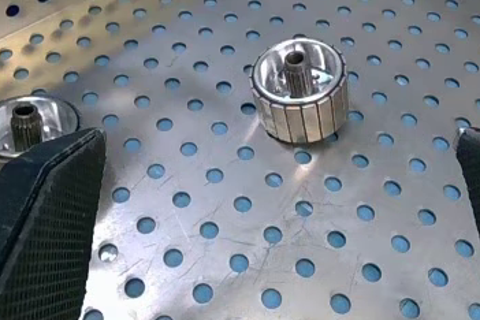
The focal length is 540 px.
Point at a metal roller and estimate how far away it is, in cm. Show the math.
Pixel: (300, 77)
Opposite edges: (294, 40), (306, 142)
Span in the image = sqrt((306 - 294)**2 + (142 - 40)**2) = 103 px
Real span ~ 3.9 cm
Depth = focal length * real span / span in the image = 540 * 3.9 / 103 = 20.4 cm
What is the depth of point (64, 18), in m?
0.25
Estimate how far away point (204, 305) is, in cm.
16.2
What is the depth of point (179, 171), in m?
0.19
